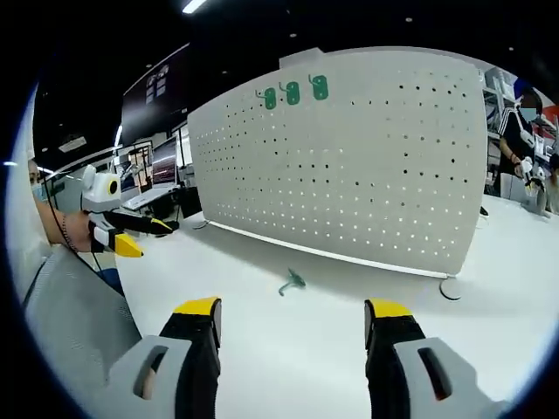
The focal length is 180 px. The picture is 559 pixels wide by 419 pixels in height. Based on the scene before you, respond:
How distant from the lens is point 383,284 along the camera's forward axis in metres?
0.268

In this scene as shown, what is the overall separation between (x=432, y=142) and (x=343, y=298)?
26.9 cm

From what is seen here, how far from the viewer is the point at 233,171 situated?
42.7 centimetres

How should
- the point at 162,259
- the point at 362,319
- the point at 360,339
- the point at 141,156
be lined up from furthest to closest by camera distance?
the point at 141,156 > the point at 162,259 > the point at 362,319 > the point at 360,339

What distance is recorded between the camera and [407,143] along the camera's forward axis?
0.701 ft

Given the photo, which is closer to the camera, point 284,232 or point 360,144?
point 360,144

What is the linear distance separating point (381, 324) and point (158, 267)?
18.54 inches

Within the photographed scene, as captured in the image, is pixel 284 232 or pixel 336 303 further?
pixel 284 232

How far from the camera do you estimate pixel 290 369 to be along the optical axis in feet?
0.511

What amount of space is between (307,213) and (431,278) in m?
0.272

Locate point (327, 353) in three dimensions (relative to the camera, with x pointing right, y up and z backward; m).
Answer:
(0.045, -0.166, -0.171)

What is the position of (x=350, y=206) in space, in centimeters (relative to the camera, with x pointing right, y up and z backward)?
(10.2, 1.4, -30.2)

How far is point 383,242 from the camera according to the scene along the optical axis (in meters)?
0.289

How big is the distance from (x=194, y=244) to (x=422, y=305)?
53.4 centimetres

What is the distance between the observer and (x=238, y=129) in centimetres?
37.1

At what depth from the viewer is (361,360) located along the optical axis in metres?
0.154

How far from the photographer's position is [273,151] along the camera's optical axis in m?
0.344

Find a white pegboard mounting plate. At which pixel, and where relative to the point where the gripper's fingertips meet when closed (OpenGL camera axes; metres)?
(367,157), offset (0.106, 0.143, -0.129)
